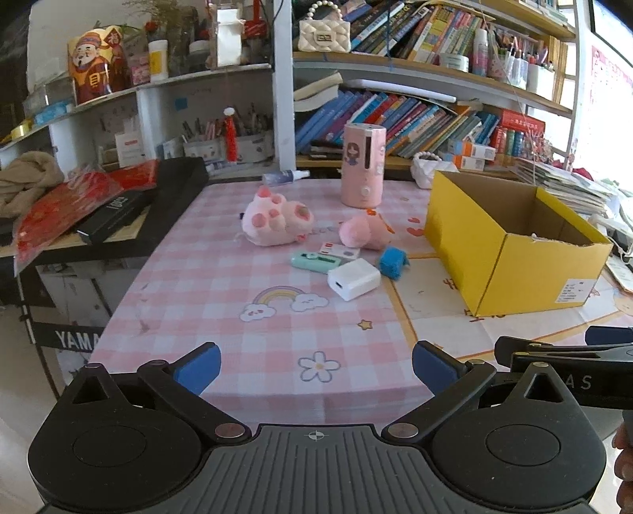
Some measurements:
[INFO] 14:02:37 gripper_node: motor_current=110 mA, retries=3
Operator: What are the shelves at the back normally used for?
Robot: They are used for storing books and other small items.
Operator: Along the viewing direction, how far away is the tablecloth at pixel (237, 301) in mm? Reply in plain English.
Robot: Approximately 355 millimeters.
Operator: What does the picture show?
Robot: A robot gripper faces a table with a pink checked cloth, holding small pink toys, a pink cup and a yellow box, with bookshelves behind.
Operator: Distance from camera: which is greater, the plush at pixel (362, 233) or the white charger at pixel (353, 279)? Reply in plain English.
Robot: That would be the plush.
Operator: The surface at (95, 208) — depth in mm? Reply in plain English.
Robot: 519 millimeters from the camera.
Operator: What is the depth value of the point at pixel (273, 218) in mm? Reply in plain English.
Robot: That's 420 millimeters.
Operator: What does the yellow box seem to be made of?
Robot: Cardboard
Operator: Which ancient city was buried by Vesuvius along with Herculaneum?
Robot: Pompeii
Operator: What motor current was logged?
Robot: The logged motor current was 110 mA.
